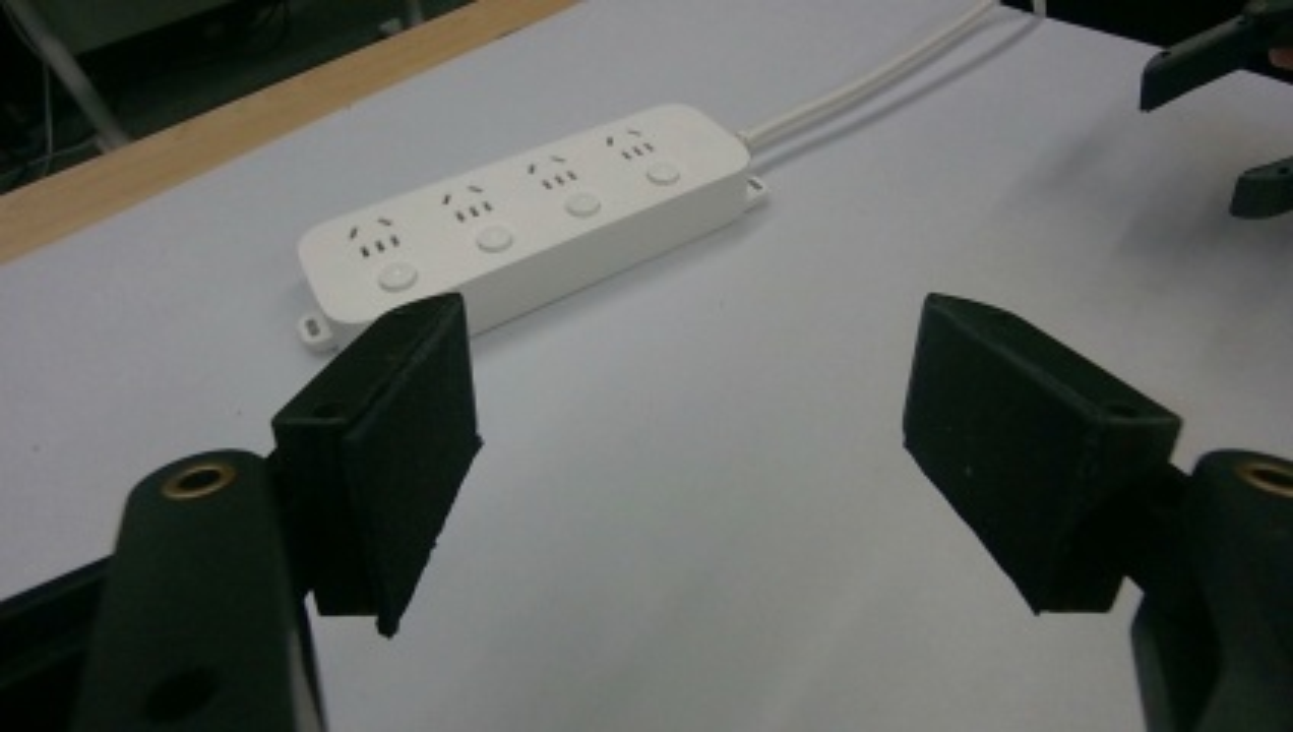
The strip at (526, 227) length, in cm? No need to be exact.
~20 cm
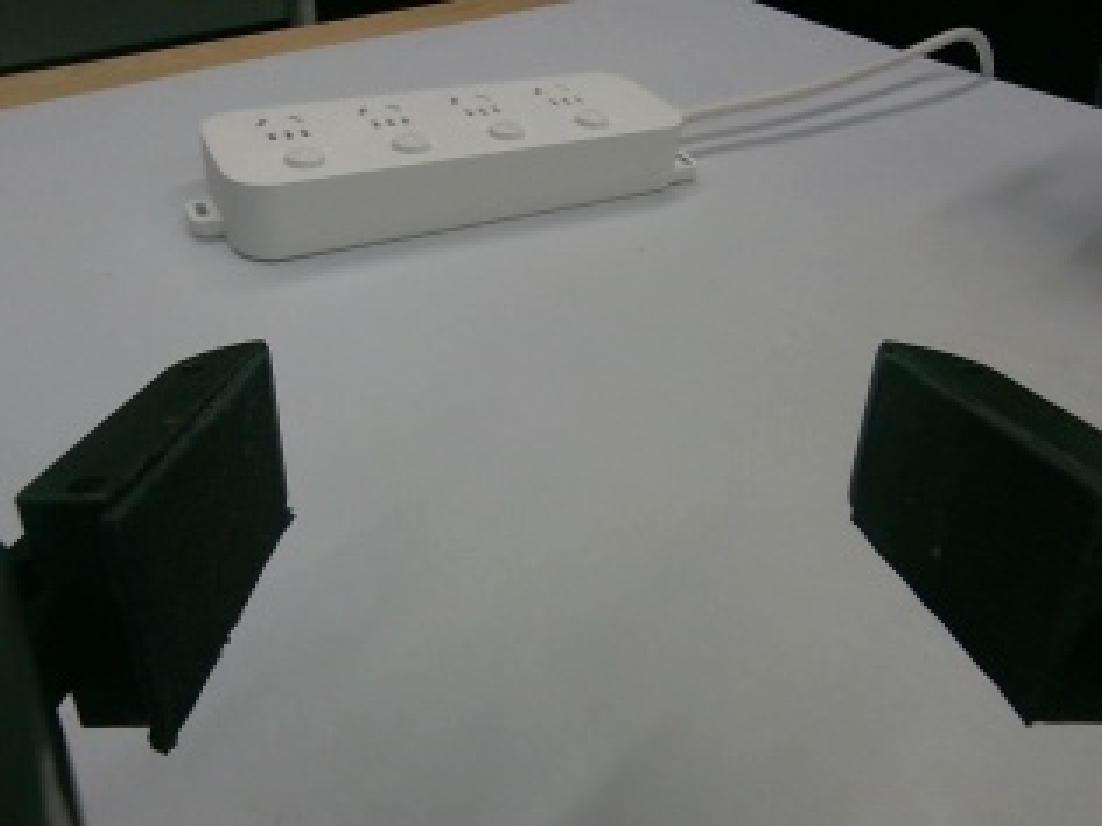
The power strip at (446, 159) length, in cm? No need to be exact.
~20 cm
